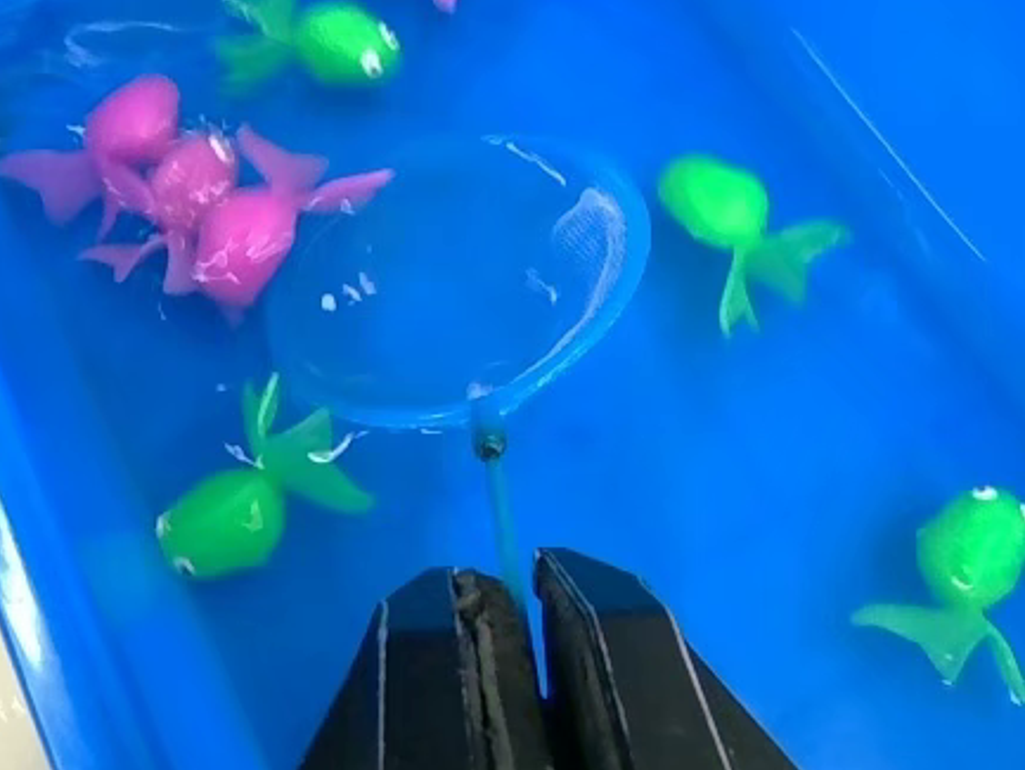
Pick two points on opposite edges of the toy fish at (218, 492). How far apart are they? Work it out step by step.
Real span ≈ 3.4 cm
Edges: (157, 523), (331, 436)
Span in pixels = √((331 - 157)² + (523 - 436)²) = 195 px
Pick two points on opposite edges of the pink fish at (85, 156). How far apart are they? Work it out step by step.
Real span ≈ 3.5 cm
Edges: (43, 207), (153, 74)
Span in pixels = √((153 - 43)² + (207 - 74)²) = 173 px
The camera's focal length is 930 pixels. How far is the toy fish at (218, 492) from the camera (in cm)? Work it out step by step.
Depth = focal length · real span / span in pixels = 930 · 3.4 / 195 = 16.2 cm
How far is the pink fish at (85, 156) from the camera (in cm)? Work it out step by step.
Depth = focal length · real span / span in pixels = 930 · 3.5 / 173 = 18.8 cm
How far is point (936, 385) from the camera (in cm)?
17.7
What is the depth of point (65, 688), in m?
0.100
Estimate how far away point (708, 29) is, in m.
0.201
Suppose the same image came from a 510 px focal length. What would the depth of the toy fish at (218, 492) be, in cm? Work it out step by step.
Depth = focal length · real span / span in pixels = 510 · 3.4 / 195 = 8.9 cm
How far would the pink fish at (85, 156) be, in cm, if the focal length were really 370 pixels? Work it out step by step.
Depth = focal length · real span / span in pixels = 370 · 3.5 / 173 = 7.5 cm
